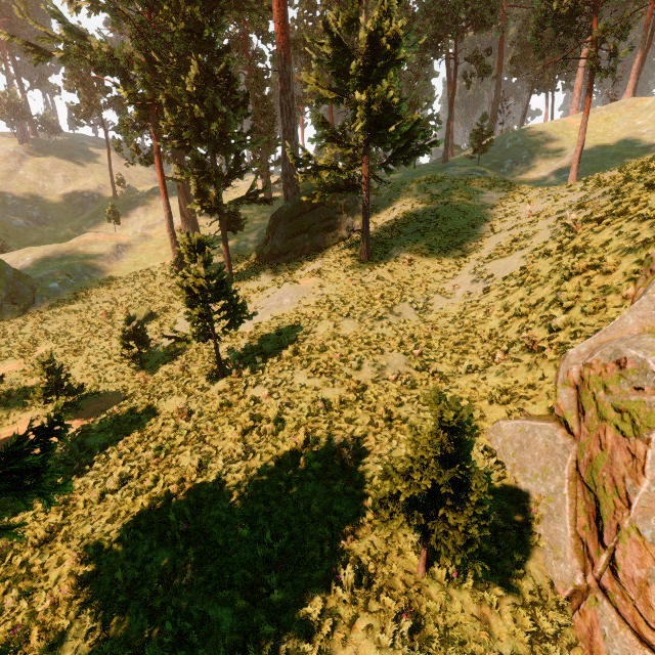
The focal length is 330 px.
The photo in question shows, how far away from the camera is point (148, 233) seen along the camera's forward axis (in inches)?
1847

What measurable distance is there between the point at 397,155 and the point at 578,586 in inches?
875

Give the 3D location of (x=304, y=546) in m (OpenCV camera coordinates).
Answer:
(-0.46, 4.34, 6.50)

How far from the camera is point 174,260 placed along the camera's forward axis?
28562 mm

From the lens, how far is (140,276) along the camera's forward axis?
3175 cm

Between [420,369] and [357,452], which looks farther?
[420,369]

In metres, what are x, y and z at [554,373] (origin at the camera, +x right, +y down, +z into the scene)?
(6.06, 1.22, 8.75)

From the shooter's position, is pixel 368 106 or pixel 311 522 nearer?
pixel 311 522

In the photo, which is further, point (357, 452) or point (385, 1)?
point (385, 1)

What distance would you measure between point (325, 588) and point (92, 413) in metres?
16.1

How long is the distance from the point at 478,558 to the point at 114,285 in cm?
3449

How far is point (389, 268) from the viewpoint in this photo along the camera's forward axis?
20.6 meters

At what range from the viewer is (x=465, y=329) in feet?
45.9

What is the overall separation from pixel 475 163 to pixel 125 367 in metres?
47.4

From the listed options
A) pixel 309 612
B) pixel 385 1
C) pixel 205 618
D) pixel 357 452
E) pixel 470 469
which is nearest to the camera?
pixel 470 469

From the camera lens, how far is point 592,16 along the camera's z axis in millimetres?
28078

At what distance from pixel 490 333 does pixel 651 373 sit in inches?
293

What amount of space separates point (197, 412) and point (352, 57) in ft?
67.7

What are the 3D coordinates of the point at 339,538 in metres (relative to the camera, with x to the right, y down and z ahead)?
(0.23, 4.19, 6.50)

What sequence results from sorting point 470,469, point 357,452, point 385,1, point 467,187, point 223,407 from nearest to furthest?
point 470,469 → point 357,452 → point 223,407 → point 385,1 → point 467,187

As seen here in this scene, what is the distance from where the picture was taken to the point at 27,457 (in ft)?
17.7

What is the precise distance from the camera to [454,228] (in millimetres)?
24359

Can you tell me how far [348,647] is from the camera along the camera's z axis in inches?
203
